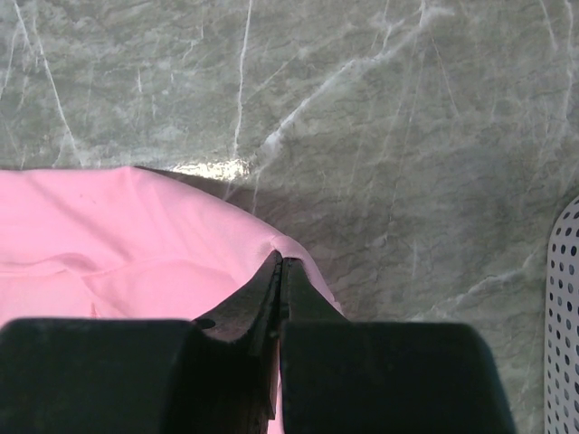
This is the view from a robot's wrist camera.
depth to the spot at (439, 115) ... 9.7in
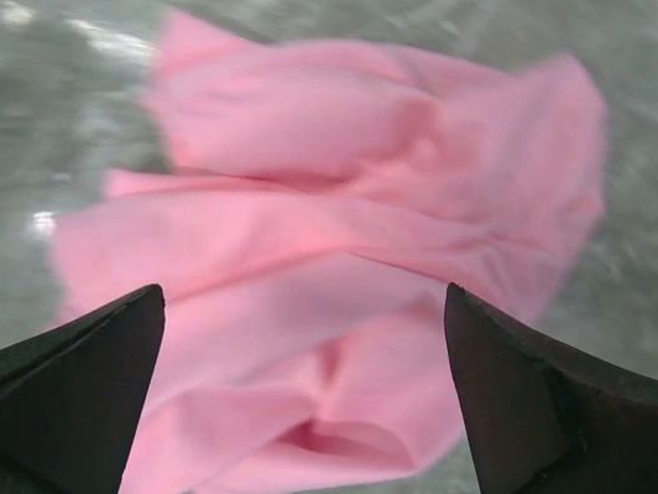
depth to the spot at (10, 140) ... 10.4in
